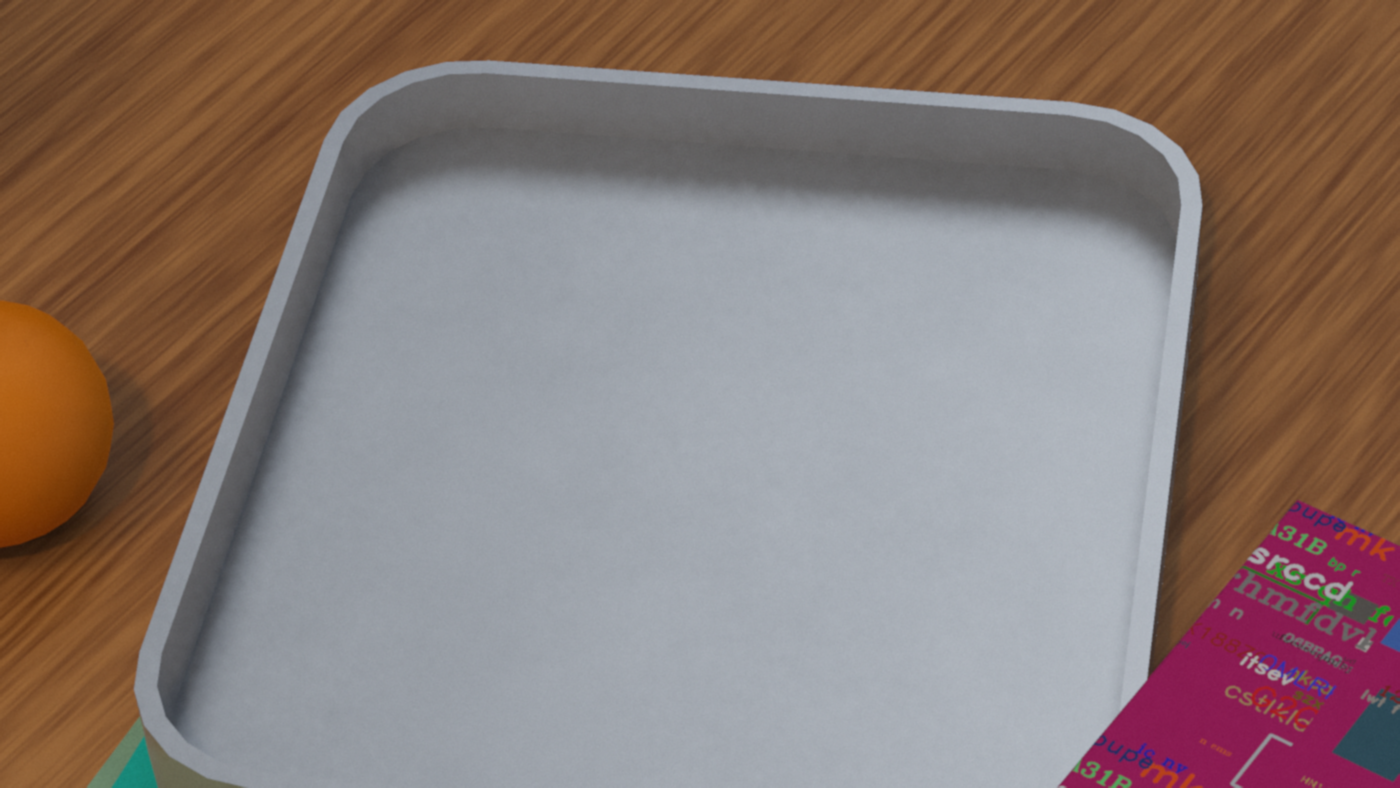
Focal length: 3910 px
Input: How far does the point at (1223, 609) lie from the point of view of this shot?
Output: Its depth is about 824 mm.
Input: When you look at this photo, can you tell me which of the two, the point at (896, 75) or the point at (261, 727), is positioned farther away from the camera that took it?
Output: The point at (896, 75) is deeper.
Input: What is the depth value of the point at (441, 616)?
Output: The depth is 917 mm.
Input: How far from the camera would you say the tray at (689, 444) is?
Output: That's 954 mm.
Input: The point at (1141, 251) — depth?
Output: It's 996 mm away.
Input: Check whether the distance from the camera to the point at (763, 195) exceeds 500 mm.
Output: Yes
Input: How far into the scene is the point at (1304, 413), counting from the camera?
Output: 956 mm, roughly.
